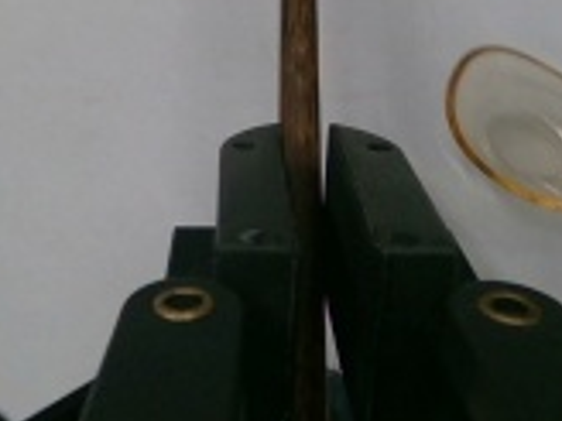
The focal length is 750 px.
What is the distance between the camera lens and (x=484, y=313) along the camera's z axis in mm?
71

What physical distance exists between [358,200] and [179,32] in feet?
0.314

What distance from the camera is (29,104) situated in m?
0.158

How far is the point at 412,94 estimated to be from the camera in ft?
0.509

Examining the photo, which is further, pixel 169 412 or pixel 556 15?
pixel 556 15

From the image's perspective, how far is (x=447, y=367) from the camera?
7.0cm

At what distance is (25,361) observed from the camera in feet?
0.448

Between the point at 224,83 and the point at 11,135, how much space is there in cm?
4.7

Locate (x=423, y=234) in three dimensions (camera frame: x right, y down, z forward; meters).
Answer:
(0.014, 0.002, 0.077)

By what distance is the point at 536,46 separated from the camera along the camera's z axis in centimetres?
15.9

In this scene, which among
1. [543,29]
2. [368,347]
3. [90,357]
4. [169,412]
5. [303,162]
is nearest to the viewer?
[169,412]

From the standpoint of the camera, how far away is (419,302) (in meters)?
0.075

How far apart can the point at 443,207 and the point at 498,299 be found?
0.243 feet

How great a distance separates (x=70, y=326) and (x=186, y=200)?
3.2 centimetres

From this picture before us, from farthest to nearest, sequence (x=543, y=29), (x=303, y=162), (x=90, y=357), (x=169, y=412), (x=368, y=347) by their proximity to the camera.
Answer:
(x=543, y=29)
(x=90, y=357)
(x=303, y=162)
(x=368, y=347)
(x=169, y=412)

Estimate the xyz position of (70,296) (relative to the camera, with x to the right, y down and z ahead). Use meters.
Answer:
(-0.040, 0.016, 0.141)

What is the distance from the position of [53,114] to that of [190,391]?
112mm

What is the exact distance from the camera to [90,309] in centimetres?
14.0

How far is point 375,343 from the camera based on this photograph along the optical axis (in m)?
0.076

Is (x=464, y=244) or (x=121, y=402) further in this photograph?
(x=464, y=244)

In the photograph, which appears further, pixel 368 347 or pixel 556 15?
pixel 556 15

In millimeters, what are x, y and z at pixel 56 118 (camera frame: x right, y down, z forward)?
(-49, -20, 157)

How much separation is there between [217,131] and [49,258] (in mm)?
42
